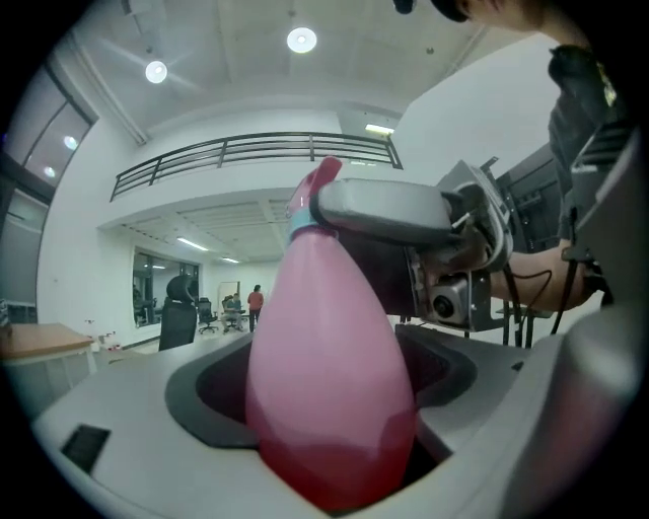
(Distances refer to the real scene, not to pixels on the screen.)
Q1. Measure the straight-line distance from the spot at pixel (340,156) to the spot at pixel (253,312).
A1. Best guess: 391cm.

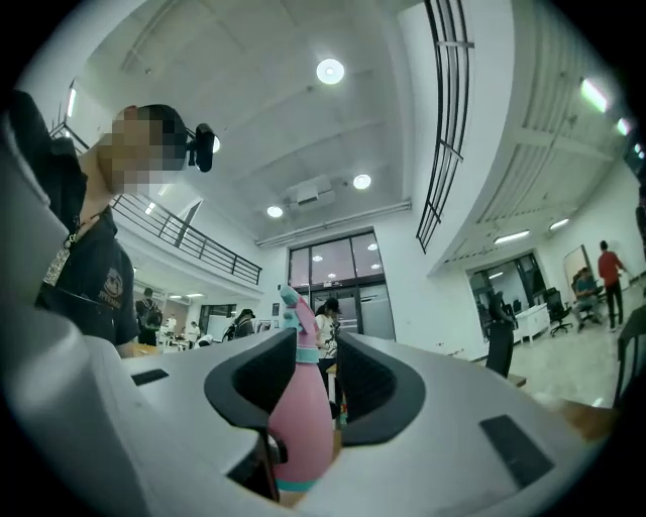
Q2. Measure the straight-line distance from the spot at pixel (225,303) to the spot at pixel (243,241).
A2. Best guess: 248cm.

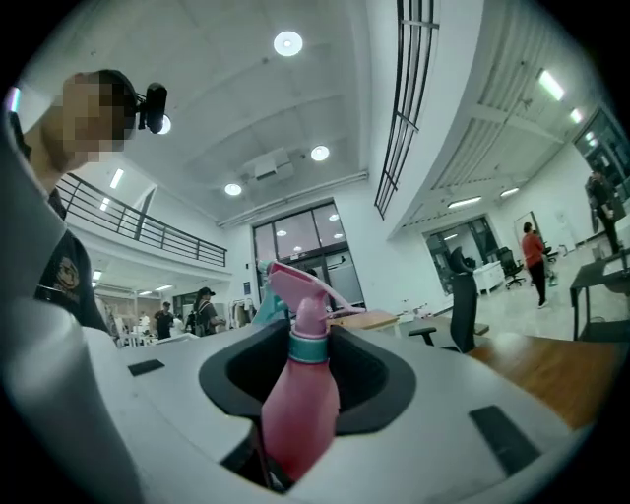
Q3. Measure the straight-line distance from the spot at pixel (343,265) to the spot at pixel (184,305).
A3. Best guess: 620cm.

